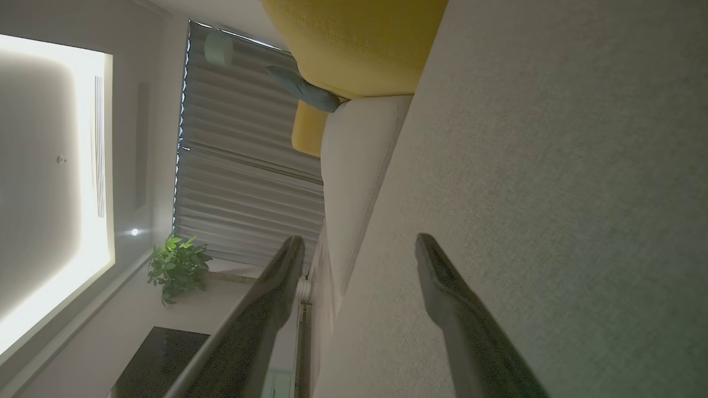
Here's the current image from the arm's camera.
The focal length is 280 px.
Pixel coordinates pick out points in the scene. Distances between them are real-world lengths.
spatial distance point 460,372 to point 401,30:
1.8 ft
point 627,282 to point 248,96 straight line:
13.1 ft
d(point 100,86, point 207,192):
5.5 ft
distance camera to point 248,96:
11.7 ft
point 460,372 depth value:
0.2 ft
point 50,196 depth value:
7.5 ft
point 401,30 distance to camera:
1.6 ft
